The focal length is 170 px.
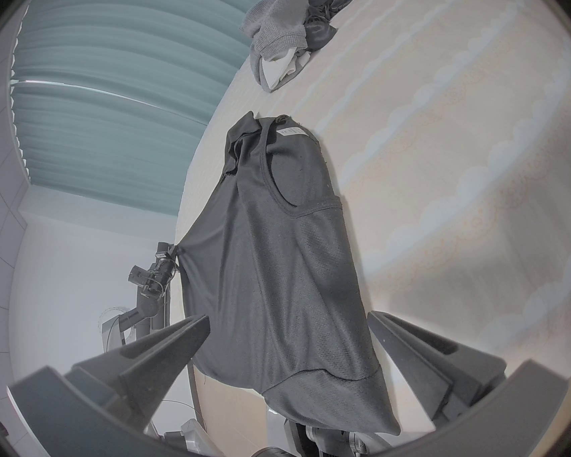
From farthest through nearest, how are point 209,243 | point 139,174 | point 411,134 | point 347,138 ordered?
point 139,174 → point 209,243 → point 347,138 → point 411,134

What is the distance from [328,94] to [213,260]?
34.7 centimetres

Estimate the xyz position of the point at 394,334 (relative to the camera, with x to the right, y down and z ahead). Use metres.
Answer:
(0.048, 0.047, 0.062)

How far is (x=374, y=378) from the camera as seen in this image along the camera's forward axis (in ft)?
0.271

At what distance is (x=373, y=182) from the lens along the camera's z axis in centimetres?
12.3

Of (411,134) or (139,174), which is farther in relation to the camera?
(139,174)

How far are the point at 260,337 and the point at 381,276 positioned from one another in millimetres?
153

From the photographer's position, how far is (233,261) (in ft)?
0.890

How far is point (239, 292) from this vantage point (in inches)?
9.39

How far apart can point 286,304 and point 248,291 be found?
87mm

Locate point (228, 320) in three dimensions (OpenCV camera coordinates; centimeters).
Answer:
(-8.8, 14.4, 24.4)

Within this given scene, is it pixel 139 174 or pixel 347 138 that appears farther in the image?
pixel 139 174

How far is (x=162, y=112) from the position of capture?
115.5cm

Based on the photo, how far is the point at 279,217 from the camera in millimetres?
187

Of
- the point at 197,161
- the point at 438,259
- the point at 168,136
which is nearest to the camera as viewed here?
the point at 438,259

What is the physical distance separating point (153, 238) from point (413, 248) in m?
2.812

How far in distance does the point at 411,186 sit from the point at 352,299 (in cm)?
8.6

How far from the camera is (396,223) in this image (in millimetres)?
105

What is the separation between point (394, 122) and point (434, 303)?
0.437 feet

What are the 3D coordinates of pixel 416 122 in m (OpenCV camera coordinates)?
(0.097, -0.078, 0.098)

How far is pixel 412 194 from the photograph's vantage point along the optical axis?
98 millimetres

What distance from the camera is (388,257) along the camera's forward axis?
105 mm

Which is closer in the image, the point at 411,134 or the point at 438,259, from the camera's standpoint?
the point at 438,259
